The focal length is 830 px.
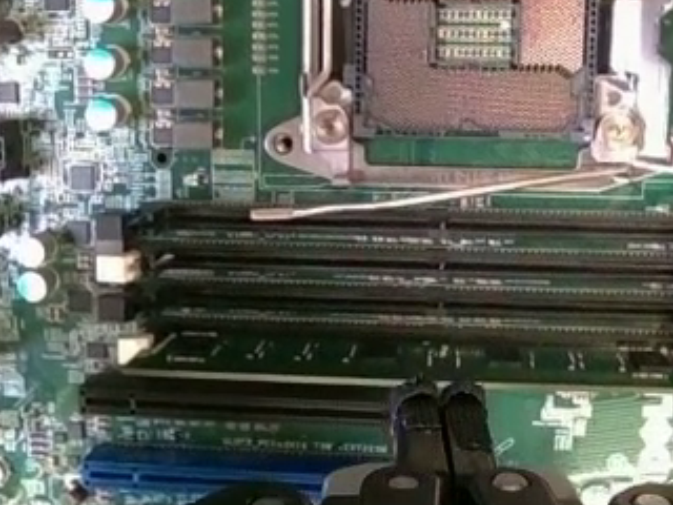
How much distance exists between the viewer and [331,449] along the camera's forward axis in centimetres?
22.8

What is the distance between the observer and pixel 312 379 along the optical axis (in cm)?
19.2

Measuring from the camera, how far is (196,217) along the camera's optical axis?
21.3 centimetres

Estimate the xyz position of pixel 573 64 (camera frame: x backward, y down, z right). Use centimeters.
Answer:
(-19.4, -4.5, 5.7)

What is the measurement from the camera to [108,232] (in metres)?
0.201

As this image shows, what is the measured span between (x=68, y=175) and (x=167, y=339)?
0.051 meters

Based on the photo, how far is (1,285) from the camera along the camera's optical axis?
22.9 cm

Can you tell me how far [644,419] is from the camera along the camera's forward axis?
0.704 feet

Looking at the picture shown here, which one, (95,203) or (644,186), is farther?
(95,203)

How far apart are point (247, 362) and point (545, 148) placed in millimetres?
88

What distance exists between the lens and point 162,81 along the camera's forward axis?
0.210 m

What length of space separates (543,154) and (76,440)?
148mm

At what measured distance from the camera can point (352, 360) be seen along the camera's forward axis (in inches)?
7.97

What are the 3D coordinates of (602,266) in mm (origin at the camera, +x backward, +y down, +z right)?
(-203, 3, 66)

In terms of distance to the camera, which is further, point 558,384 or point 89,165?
point 89,165

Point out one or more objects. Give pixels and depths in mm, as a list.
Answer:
- empty processor socket (470, 36): 196 mm
- ram (423, 350): 211 mm
